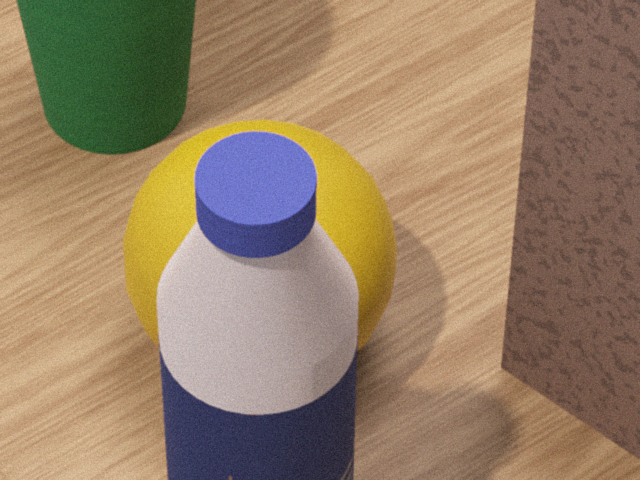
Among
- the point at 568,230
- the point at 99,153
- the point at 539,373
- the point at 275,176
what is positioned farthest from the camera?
the point at 99,153

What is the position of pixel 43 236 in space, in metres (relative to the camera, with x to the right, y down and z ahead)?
(-0.086, -0.001, 0.883)

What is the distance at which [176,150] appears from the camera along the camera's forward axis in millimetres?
825

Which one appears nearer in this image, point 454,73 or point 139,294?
point 139,294

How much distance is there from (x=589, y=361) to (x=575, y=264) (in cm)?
3.9

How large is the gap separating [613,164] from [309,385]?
0.10 m

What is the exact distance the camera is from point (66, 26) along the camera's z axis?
0.85m

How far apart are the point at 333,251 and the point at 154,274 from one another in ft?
0.32

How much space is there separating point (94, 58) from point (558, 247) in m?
0.16

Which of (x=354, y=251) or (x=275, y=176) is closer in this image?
(x=275, y=176)

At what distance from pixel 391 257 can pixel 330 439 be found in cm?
8.8

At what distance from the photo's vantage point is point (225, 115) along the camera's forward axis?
0.92 metres

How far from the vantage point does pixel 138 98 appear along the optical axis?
883 mm

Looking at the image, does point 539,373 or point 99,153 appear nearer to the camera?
point 539,373

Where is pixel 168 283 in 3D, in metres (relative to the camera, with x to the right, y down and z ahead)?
(-0.039, 0.011, 0.723)

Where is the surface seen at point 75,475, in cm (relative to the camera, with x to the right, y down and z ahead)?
(-7.1, 6.9, 82.7)

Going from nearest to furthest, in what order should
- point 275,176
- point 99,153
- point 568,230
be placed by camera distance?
point 275,176 → point 568,230 → point 99,153

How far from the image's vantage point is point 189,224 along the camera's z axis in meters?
0.80

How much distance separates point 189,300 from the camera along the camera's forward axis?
0.71m

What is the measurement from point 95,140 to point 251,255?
8.48 inches

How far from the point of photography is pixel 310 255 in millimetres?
706

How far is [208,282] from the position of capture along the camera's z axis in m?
0.71

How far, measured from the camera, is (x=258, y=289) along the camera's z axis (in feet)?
2.30
